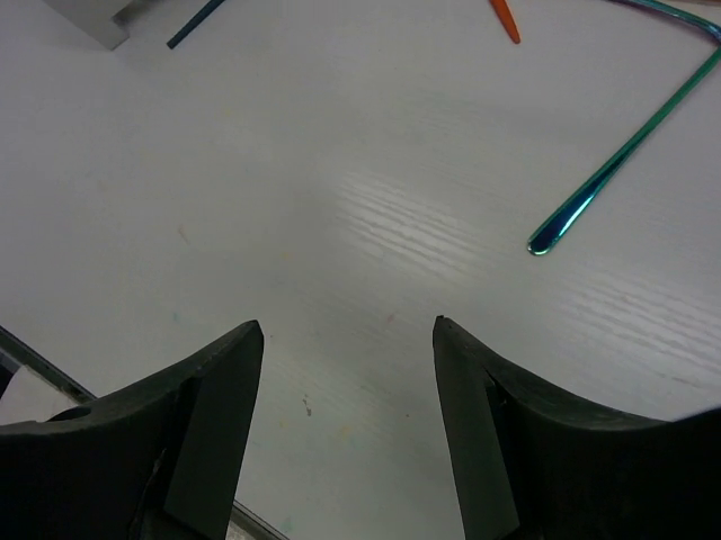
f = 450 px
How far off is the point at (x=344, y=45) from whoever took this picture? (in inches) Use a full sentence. The distance between the lens and the point at (x=344, y=45) is 11 in.
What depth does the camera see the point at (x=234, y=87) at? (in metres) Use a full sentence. The point at (x=234, y=87) has a depth from the camera of 0.30 m.
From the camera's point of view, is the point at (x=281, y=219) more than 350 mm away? no
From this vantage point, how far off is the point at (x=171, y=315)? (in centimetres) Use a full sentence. The range from the camera to the point at (x=171, y=315) is 29 cm.
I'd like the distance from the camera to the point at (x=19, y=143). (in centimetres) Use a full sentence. The point at (x=19, y=143) appears at a camera distance of 35 cm.
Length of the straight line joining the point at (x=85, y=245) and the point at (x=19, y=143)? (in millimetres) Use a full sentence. The real-world distance between the point at (x=85, y=245) and the point at (x=19, y=143) is approximately 117 mm.
